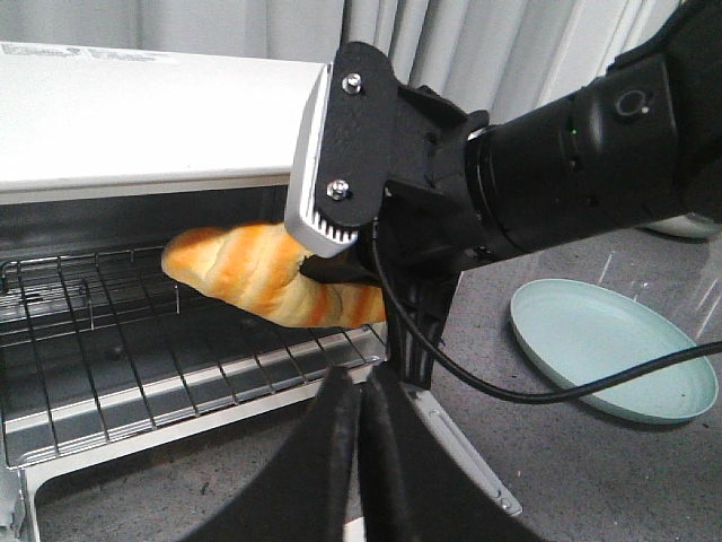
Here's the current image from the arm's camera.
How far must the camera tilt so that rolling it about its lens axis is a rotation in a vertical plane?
33°.
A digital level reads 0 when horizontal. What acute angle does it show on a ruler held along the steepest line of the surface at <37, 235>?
84°.
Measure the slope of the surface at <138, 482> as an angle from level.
0°.
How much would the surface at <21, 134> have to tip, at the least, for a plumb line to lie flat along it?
88°.
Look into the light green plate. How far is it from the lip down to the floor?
1.4 centimeters.
